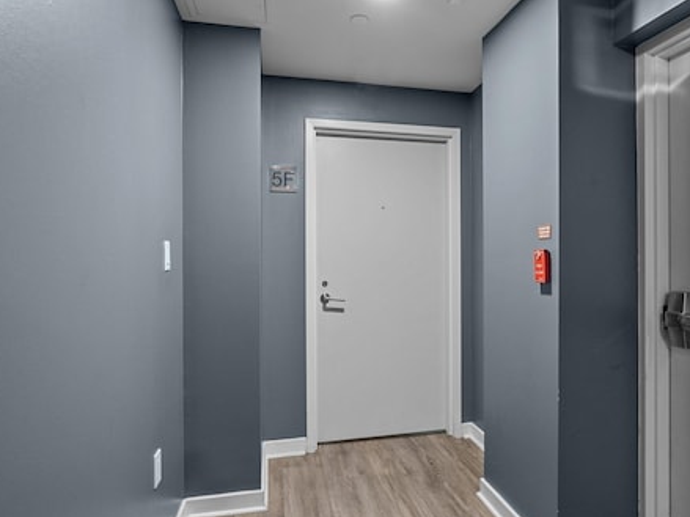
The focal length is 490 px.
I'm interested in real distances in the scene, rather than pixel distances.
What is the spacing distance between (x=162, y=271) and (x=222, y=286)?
49cm

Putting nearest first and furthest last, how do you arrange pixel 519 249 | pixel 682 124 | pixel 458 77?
pixel 682 124 < pixel 519 249 < pixel 458 77

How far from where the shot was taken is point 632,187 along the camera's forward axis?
1.88 meters

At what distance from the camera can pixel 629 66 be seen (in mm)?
1884

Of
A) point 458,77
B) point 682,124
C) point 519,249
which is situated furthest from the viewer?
point 458,77

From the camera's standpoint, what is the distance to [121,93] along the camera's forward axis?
60.6 inches

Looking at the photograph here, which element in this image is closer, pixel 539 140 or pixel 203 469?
pixel 539 140

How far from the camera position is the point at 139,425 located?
1709 mm

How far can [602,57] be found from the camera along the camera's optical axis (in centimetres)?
187

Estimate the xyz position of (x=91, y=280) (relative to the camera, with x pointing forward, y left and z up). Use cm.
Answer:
(131, 63, -6)

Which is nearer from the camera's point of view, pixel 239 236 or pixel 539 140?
pixel 539 140

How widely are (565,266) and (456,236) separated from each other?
158cm

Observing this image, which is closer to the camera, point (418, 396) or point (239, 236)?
point (239, 236)

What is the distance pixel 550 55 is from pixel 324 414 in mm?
2548

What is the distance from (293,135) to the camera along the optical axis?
3237 mm

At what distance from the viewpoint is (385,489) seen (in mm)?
2686

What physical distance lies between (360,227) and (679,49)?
6.79ft

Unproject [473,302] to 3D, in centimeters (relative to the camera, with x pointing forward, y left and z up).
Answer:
(345, -93, -31)

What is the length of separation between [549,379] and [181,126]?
201 cm

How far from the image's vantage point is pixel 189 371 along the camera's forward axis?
8.24 ft

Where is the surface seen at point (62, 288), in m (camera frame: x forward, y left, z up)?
(1.13, 0.61, -0.06)

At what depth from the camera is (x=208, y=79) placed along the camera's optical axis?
2493 millimetres

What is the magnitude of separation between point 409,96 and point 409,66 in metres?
0.39
